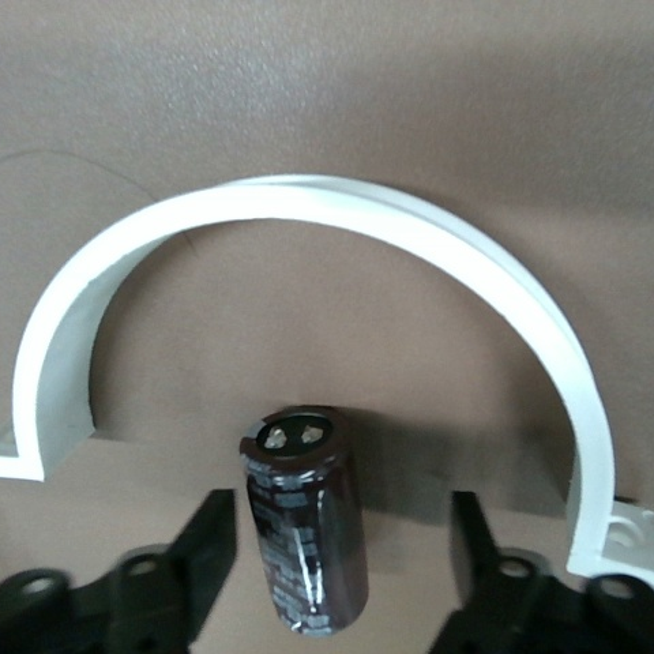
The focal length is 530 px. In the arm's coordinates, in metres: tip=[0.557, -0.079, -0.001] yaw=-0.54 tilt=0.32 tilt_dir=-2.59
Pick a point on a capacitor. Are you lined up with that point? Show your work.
Capacitor: at (303, 514)
Where the gripper would land: (341, 532)
Offset right in the picture ~ -0.005 m
Offset up in the picture ~ 0.025 m
Picture right, in the arm's axes = (cos(yaw), sin(yaw)) = (cos(-0.54), sin(-0.54)) = (0.858, -0.514)
Picture up, in the arm's axes = (-sin(yaw), cos(yaw)) = (0.514, 0.858)
Move = offset right * picture right + offset up * picture up = -0.005 * (0.858, -0.514) + 0.025 * (0.514, 0.858) = (0.009, 0.024) m
New position = tip + move = (0.557, -0.079) + (0.009, 0.024) = (0.566, -0.055) m
Length of the move = sqrt(0.009**2 + 0.024**2) = 0.026 m
Lined up (within 0.02 m)? 0.026 >= 0.02, so no
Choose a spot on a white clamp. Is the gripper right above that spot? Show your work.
White clamp: at (344, 220)
Where the gripper would land: (341, 532)
Offset right in the picture ~ 0.009 m
Offset up in the picture ~ 0.100 m
Picture right, in the arm's axes = (cos(yaw), sin(yaw)) = (cos(-0.54), sin(-0.54)) = (0.858, -0.514)
Picture up, in the arm's axes = (-sin(yaw), cos(yaw)) = (0.514, 0.858)
Move = offset right * picture right + offset up * picture up = 0.009 * (0.858, -0.514) + 0.100 * (0.514, 0.858) = (0.059, 0.081) m
New position = tip + move = (0.557, -0.079) + (0.059, 0.081) = (0.616, 0.002) m
Length of the move = sqrt(0.059**2 + 0.081**2) = 0.100 m
Lined up (within 0.02 m)? 0.100 >= 0.02, so no
